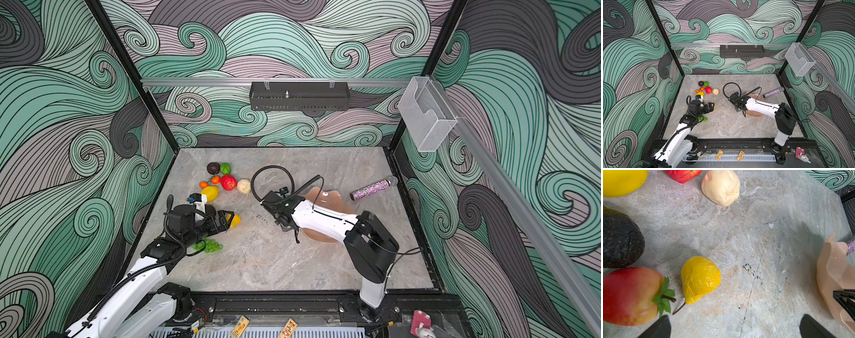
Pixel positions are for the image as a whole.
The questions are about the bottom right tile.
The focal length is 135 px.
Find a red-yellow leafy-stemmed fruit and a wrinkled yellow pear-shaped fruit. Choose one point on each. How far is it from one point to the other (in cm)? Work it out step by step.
Red-yellow leafy-stemmed fruit: at (622, 296), depth ≈ 13.0 cm
Wrinkled yellow pear-shaped fruit: at (699, 278), depth ≈ 17.0 cm
Offset in the image plane ≈ 6.4 cm
Depth offset = 17.0 - 13.0 = 4.0 cm
Straight-line distance = sqrt(offset in the image plane^2 + depth offset^2) = sqrt(6.4^2 + 4.0^2) = 7.5 cm
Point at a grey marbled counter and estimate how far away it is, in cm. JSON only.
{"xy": [753, 223], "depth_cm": 32.2}
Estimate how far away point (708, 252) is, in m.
0.240
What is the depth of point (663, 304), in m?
0.157
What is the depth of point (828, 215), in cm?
56.9
